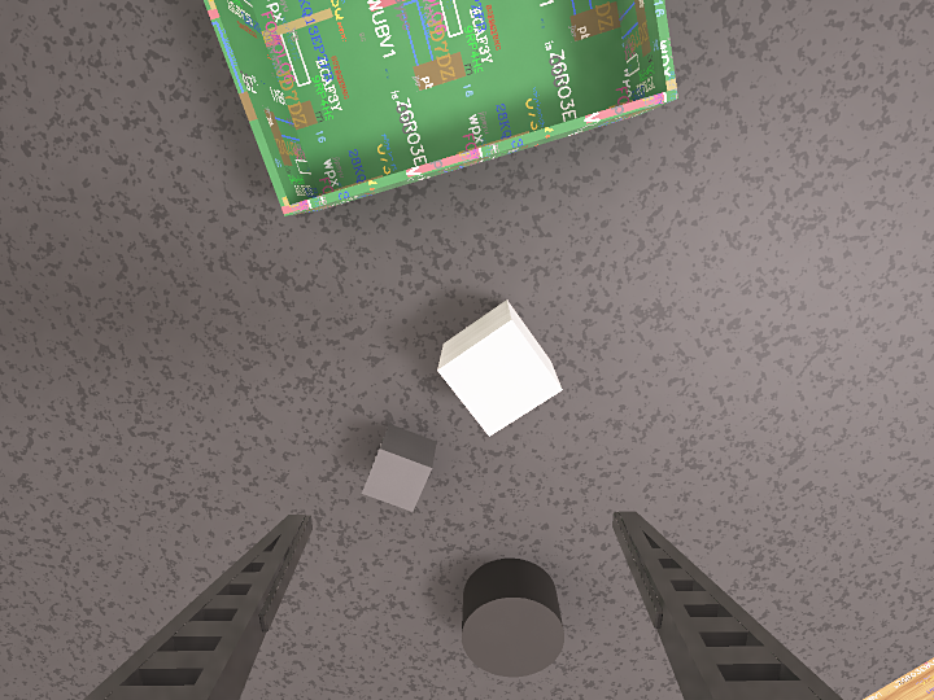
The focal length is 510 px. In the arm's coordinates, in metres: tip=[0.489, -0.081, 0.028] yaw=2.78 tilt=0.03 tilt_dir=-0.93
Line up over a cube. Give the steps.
Cube: at (498, 368)
Going straight down, the gripper lands at: (468, 401)
Offset right in the picture ≈ 0.011 m
Offset up in the picture ≈ 0.013 m
Picture right, in the arm's axes = (cos(yaw), sin(yaw)) = (cos(2.78), sin(2.78)) = (-0.935, 0.354)
Picture up, in the arm's axes = (-sin(yaw), cos(yaw)) = (-0.354, -0.935)
Move = offset right · picture right + offset up · picture up = 0.011 · (-0.935, 0.354) + 0.013 · (-0.354, -0.935) = (-0.015, -0.008) m
Target = tip + move = (0.489, -0.081) + (-0.015, -0.008) = (0.474, -0.089) m
Distance to move = √((-0.015)² + (-0.008)²) = 0.017 m
Lined up to begin with (within 0.02 m)? 0.017 < 0.02, so yes
